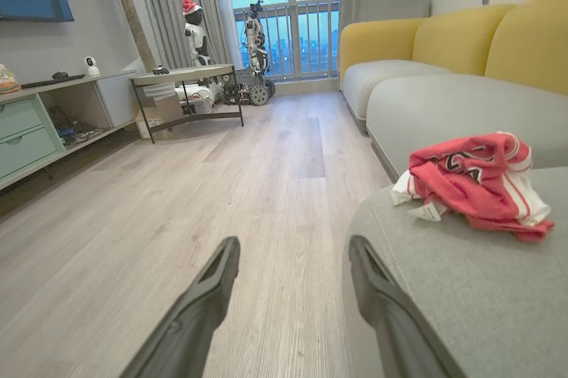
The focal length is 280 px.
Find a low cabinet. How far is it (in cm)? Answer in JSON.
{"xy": [3, 133], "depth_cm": 124.6}
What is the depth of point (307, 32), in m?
3.45
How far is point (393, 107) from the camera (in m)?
1.12
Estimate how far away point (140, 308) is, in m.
0.75
